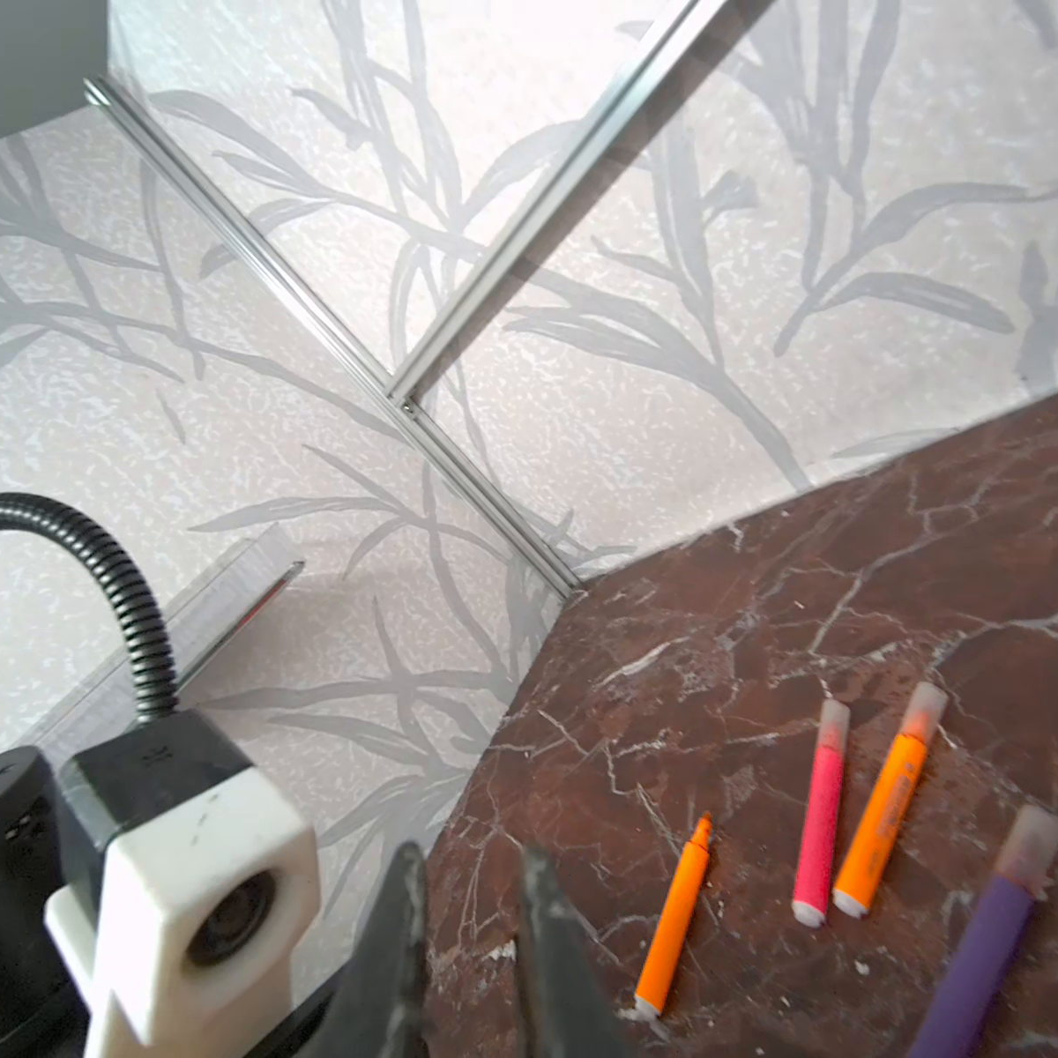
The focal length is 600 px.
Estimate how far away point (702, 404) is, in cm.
66.0
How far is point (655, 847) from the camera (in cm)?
43.8
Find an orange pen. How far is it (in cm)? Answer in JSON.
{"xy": [692, 865], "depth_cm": 38.9}
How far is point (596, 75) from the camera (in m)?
0.518
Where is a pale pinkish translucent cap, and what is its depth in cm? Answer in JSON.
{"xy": [1039, 831], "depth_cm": 26.7}
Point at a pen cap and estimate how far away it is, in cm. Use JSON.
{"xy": [927, 703], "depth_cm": 34.5}
